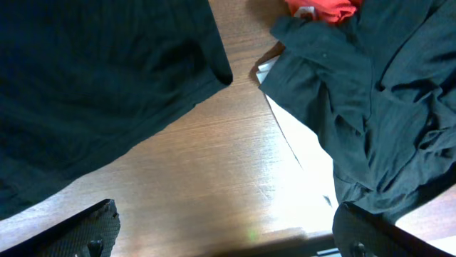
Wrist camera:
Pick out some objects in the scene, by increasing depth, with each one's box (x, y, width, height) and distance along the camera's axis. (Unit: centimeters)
dark green cloth: [260, 0, 196, 222], 25.8 cm
dark green cloth: [0, 0, 232, 219], 26.9 cm

